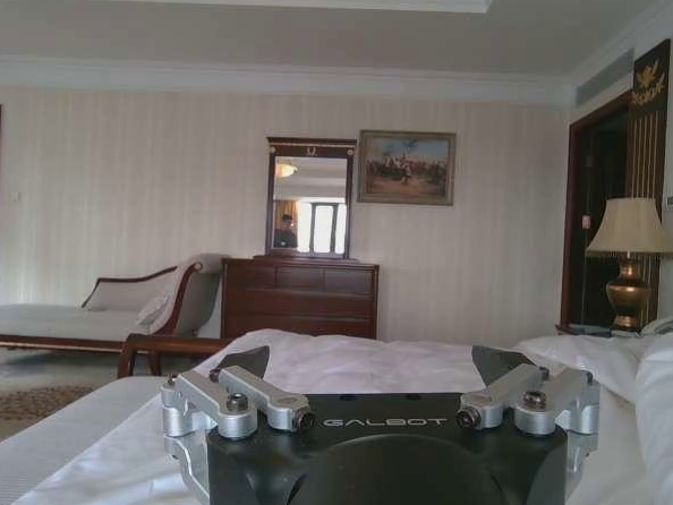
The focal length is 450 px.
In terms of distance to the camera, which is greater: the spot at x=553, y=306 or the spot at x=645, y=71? spot at x=553, y=306
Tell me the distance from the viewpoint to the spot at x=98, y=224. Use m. 3.81
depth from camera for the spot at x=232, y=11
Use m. 2.89
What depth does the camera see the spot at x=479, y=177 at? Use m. 3.69
